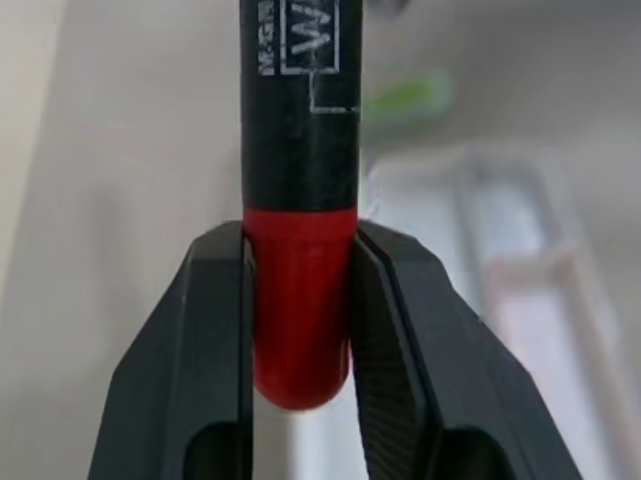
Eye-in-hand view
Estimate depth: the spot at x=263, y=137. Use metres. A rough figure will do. 0.09 m
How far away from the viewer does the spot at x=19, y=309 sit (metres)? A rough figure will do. 0.32 m
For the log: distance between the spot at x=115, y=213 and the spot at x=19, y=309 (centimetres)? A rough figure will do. 7 cm
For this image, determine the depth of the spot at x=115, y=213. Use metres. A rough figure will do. 0.34 m
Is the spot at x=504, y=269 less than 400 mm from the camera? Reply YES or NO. YES
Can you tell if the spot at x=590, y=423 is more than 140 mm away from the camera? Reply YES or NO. YES
